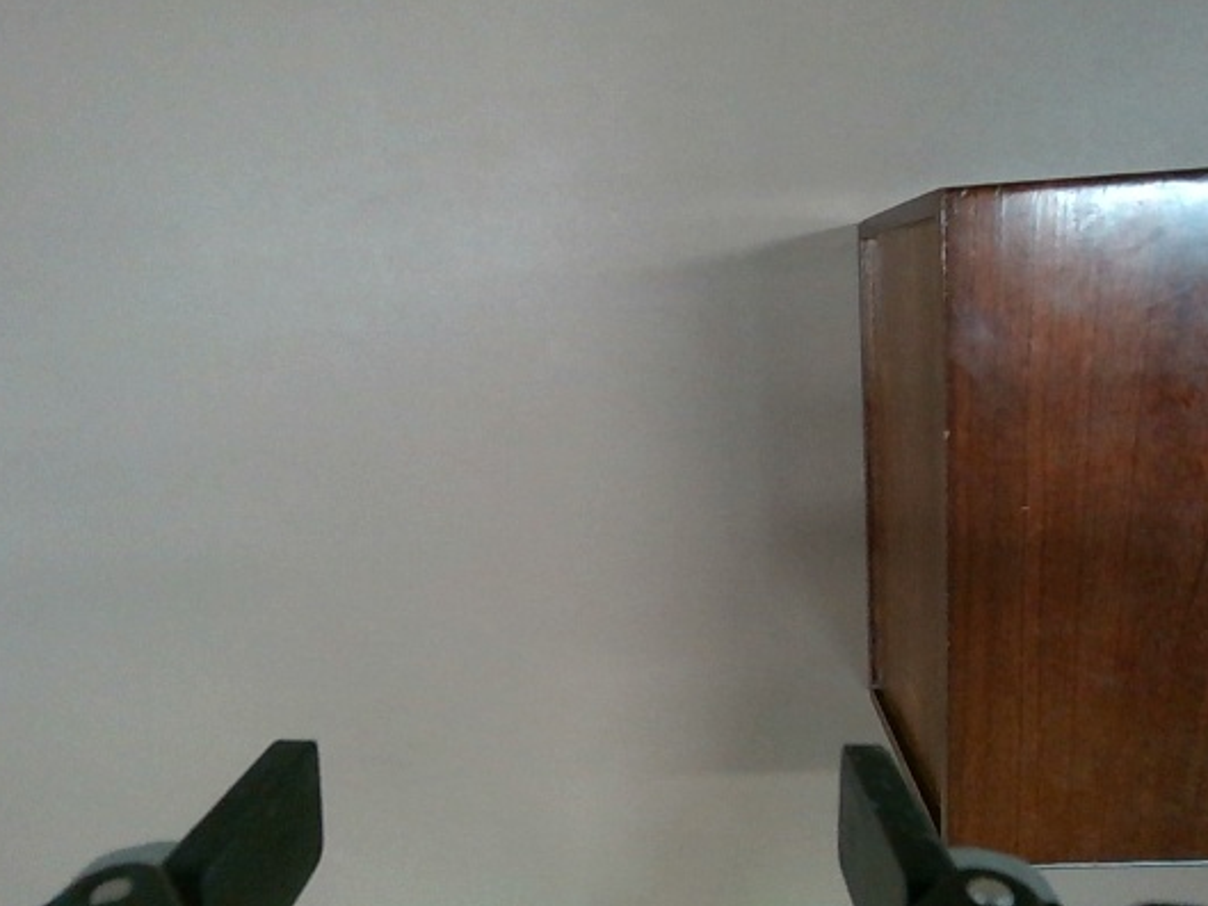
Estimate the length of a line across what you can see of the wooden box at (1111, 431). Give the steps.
Physical size ≈ 33.6 cm
Edges: (1107, 178), (1119, 858)
Size in pixels = √((1119 − 1107)² + (858 − 178)²) = 680 px
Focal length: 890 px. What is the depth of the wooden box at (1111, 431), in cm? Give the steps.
Depth = focal length × physical size / size in pixels = 890 × 33.6 / 680 = 44.0 cm
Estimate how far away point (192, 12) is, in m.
0.61
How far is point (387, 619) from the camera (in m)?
0.68
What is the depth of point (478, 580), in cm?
66.6
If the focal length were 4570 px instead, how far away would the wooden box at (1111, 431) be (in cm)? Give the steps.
Depth = focal length × physical size / size in pixels = 4570 × 33.6 / 680 = 225.8 cm
